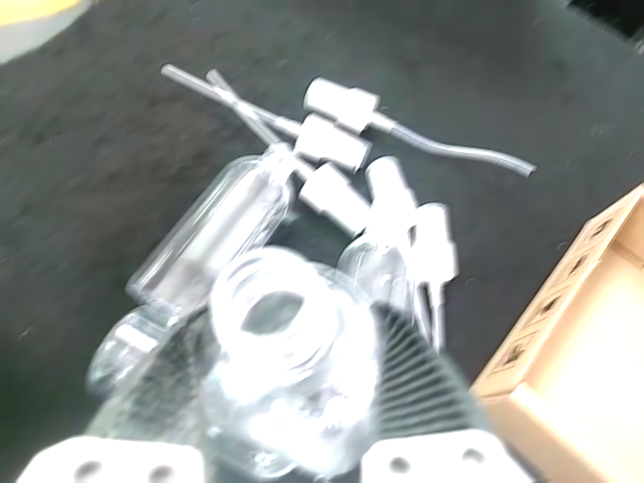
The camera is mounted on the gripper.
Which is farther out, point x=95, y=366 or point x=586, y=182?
point x=586, y=182

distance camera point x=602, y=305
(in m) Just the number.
0.26

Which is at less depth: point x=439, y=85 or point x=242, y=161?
point x=242, y=161

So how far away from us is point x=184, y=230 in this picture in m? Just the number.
0.22

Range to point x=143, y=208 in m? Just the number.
0.25

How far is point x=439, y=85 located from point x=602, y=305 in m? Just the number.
0.17

